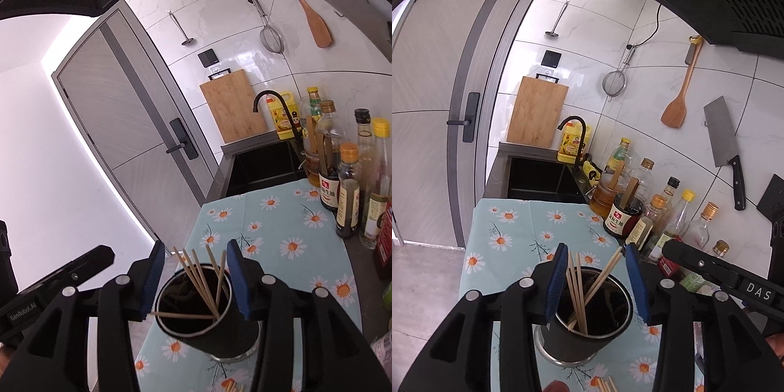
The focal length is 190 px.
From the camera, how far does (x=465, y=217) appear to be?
1095mm

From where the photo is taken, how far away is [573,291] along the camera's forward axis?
0.22 meters

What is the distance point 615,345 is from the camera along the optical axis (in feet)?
0.88

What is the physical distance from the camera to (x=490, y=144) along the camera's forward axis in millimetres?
915

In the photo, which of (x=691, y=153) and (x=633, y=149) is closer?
(x=691, y=153)

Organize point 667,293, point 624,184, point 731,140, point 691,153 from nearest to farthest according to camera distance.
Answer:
point 667,293 < point 731,140 < point 691,153 < point 624,184

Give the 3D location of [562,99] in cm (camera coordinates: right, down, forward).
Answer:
(-14.0, -50.9, 88.7)

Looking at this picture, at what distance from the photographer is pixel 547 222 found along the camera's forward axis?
1.794 feet

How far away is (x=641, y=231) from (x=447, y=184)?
114.6 cm

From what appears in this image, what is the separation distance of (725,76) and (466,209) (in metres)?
1.47

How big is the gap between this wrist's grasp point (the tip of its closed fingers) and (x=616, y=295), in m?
0.14

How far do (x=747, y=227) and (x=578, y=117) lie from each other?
78.2 cm

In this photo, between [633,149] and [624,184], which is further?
[633,149]

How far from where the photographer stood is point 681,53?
1.529 feet

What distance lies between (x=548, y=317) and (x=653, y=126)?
2.218ft

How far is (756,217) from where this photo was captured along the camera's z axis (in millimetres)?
276

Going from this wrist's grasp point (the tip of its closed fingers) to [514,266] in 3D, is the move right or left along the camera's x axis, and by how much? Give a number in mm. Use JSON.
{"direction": "left", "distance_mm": 174}

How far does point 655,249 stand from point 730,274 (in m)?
0.40

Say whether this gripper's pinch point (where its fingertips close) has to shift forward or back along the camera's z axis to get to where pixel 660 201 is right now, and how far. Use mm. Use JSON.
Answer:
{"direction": "forward", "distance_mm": 305}

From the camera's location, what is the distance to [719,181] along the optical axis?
0.37m

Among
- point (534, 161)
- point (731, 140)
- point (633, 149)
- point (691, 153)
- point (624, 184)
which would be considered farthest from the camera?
point (534, 161)

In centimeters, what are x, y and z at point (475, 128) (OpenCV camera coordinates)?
(-62.1, -37.0, 83.7)

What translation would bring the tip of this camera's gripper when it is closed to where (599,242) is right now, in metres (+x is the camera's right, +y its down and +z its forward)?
(0.025, 0.098, 0.403)

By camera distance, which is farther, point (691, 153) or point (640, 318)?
point (691, 153)

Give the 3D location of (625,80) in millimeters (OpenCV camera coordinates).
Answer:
(173, -560, 765)

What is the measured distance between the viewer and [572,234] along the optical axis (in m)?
0.53

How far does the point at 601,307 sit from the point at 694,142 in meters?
0.47
